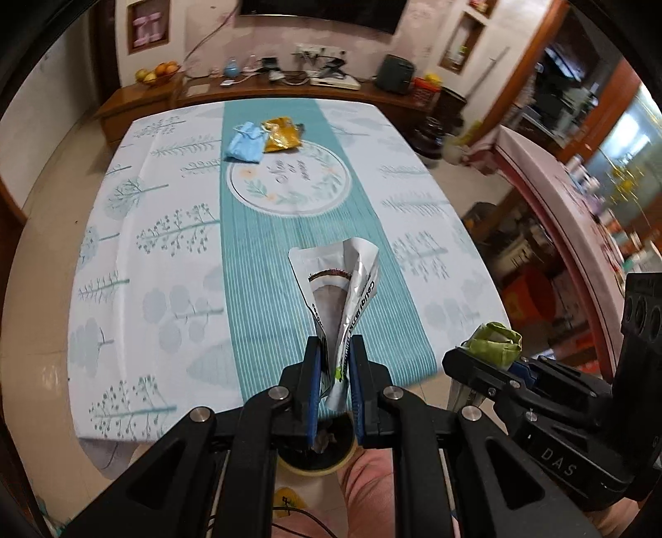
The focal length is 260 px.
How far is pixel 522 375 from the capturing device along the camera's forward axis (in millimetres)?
118

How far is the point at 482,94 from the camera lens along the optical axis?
141.1cm

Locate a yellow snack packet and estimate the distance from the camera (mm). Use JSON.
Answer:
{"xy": [282, 135], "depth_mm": 395}

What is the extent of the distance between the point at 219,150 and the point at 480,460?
19.18 inches

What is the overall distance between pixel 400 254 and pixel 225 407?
0.29 m

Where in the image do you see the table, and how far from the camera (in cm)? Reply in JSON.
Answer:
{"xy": [137, 265], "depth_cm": 25.5}

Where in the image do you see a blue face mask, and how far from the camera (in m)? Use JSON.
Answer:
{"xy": [245, 143], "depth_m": 0.365}

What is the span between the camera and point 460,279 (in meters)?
0.35

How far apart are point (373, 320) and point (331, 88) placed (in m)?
1.57

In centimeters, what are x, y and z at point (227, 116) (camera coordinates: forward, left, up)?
(43.2, 22.0, 35.1)

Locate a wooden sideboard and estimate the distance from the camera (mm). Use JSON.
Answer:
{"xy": [257, 89], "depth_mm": 1098}

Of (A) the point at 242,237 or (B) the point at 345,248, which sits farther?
(A) the point at 242,237

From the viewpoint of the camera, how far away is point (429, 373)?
0.916 ft

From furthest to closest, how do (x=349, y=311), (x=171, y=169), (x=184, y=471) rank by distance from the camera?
1. (x=171, y=169)
2. (x=349, y=311)
3. (x=184, y=471)

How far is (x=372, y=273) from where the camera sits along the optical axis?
119mm

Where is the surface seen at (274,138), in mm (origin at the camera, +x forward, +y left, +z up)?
(391, 96, 249)

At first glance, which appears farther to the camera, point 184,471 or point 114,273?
point 114,273

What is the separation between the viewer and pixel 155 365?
0.700ft

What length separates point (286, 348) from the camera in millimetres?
258

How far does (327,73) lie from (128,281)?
1657 millimetres

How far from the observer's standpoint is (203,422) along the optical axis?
0.197 ft
